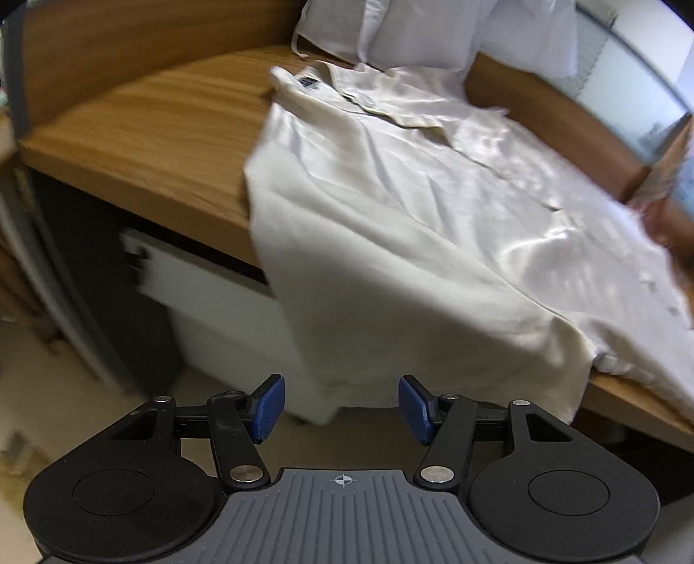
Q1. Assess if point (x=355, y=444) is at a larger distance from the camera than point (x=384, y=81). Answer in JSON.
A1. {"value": true}

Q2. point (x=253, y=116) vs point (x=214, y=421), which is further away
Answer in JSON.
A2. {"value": "point (x=253, y=116)"}

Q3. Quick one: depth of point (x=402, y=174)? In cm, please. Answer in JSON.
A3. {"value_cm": 20.3}

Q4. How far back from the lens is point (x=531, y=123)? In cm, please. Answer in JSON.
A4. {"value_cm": 50.4}

